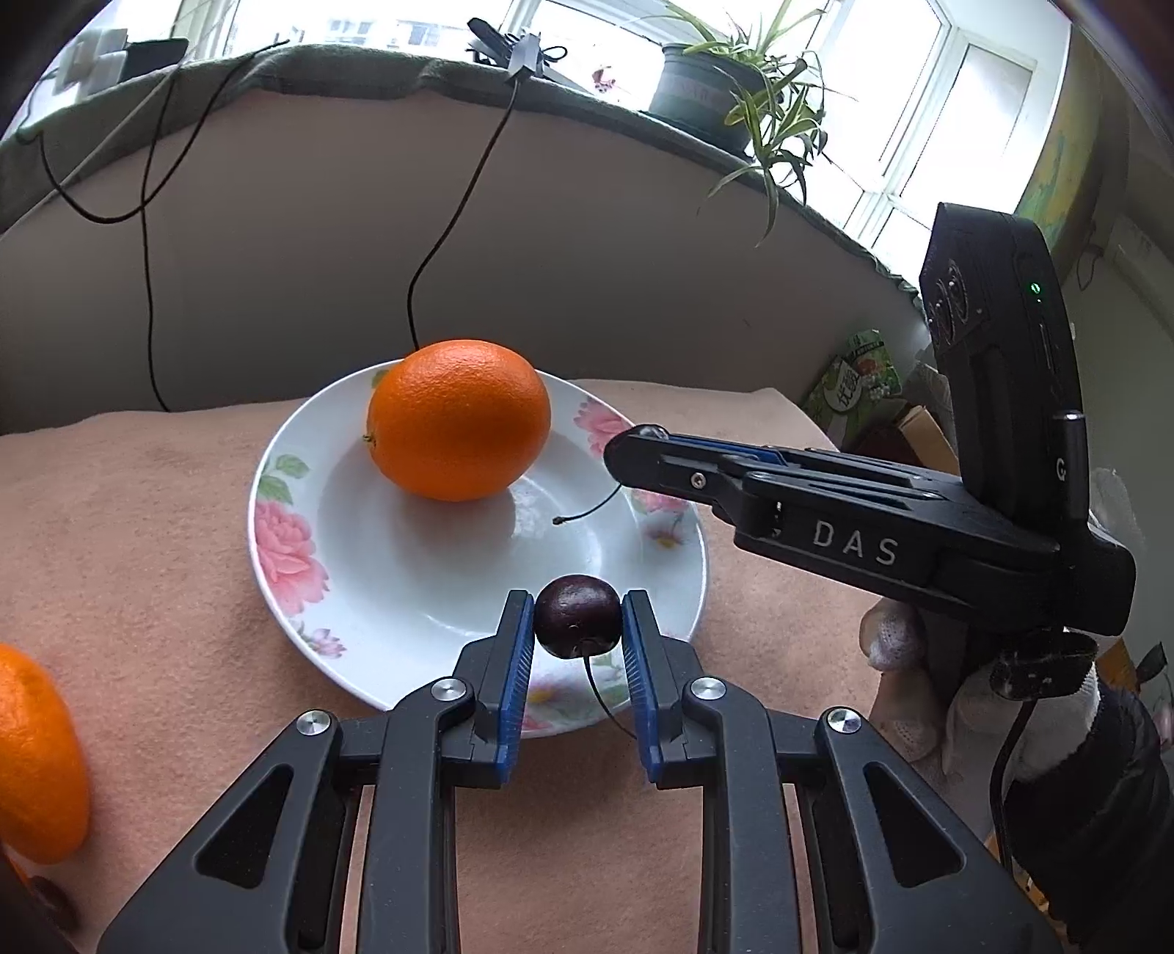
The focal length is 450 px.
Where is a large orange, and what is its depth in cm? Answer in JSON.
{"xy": [458, 419], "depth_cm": 15.1}
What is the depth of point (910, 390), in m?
0.911
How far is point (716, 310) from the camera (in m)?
0.488
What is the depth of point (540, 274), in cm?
36.0
